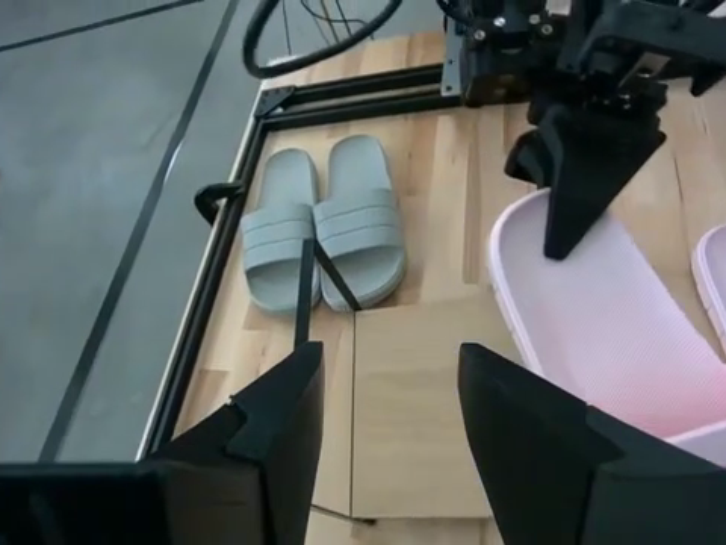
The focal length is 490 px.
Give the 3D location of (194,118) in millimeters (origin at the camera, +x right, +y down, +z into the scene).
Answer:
(-800, -727, 2294)

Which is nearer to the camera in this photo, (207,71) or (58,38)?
(207,71)

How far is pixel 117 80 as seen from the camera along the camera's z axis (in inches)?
105.07

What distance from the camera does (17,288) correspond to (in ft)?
6.703

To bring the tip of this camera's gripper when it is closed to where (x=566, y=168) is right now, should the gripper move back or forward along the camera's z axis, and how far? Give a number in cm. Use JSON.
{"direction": "forward", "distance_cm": 15.1}

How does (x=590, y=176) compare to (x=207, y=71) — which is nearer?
(x=590, y=176)

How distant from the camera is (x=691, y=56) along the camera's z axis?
19.9cm

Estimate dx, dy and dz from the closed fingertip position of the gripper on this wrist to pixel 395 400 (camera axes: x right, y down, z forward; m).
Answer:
(0.023, 0.098, 0.344)

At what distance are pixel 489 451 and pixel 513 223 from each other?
0.205 m

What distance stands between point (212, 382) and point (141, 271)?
1.502 m

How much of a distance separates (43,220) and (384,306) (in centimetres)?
227.6

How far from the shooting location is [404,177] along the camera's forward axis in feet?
2.122

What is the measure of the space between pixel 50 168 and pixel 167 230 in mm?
972

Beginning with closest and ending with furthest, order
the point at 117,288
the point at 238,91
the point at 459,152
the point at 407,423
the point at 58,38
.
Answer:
the point at 407,423 < the point at 459,152 < the point at 117,288 < the point at 238,91 < the point at 58,38

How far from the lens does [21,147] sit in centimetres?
259.3

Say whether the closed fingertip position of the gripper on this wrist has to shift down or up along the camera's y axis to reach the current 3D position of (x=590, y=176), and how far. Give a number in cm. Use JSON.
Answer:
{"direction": "up", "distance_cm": 7.1}

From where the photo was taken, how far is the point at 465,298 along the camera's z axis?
48.5cm

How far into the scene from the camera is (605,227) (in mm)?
275

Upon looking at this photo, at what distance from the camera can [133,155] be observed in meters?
2.284

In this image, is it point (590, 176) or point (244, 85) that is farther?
point (244, 85)

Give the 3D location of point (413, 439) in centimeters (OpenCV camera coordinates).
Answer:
(4.4, 14.7, 43.2)

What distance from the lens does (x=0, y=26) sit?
3497mm

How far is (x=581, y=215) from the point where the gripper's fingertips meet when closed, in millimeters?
195

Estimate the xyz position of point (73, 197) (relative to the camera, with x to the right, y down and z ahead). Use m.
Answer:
(-1.367, -0.353, 2.255)

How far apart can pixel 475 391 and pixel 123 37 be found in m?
3.474

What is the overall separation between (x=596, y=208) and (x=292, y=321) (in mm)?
395

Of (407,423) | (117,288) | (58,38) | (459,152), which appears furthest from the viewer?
(58,38)
